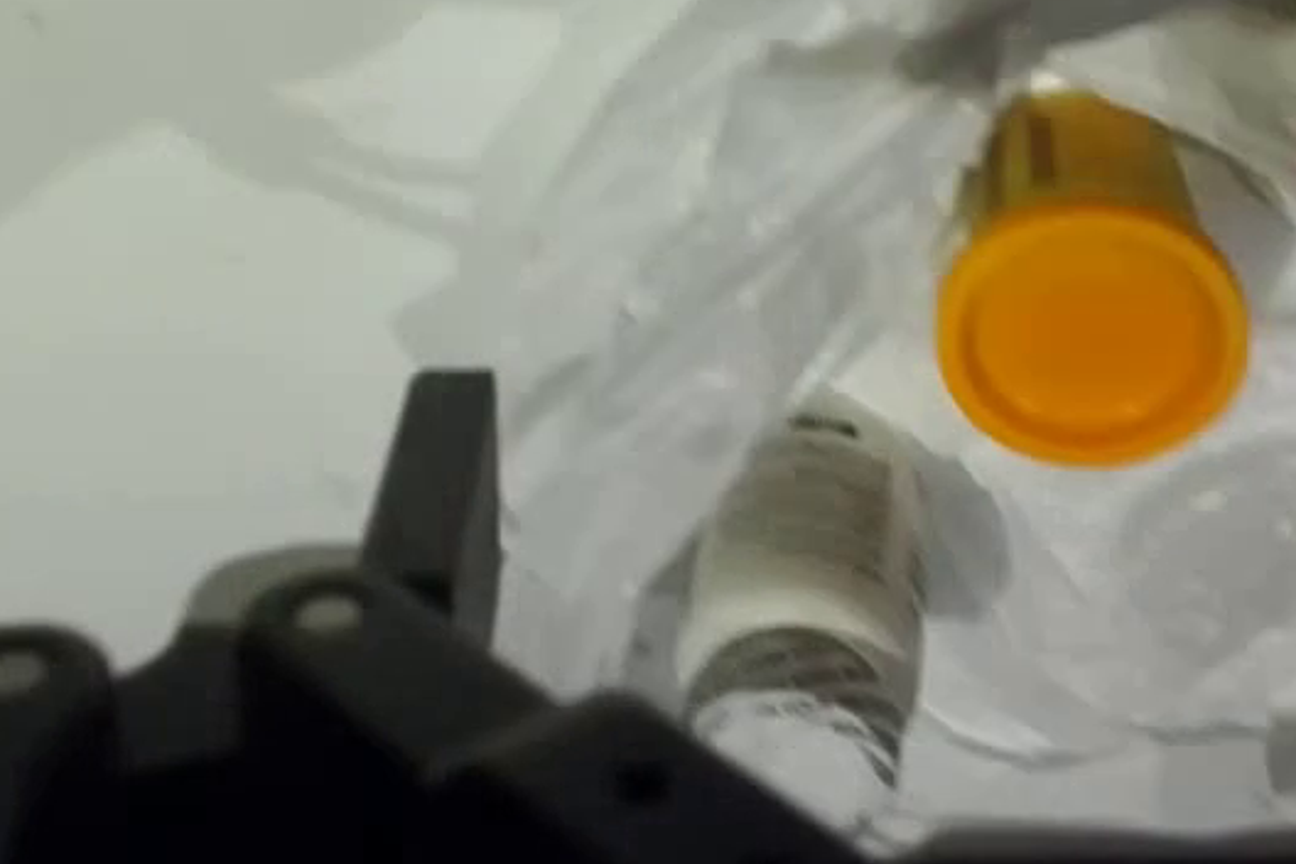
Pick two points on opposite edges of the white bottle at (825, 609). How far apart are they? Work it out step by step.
Actual size ≈ 4.2 cm
Edges: (693, 581), (918, 630)
Size in pixels = √((918 − 693)² + (630 − 581)²) = 230 px
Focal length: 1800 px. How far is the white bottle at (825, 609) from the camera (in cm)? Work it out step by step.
Depth = focal length × actual size / size in pixels = 1800 × 4.2 / 230 = 32.9 cm
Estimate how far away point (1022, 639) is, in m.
0.394
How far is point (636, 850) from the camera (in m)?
0.086
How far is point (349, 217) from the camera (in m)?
0.378
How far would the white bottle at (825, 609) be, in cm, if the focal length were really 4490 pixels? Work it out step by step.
Depth = focal length × actual size / size in pixels = 4490 × 4.2 / 230 = 82.0 cm
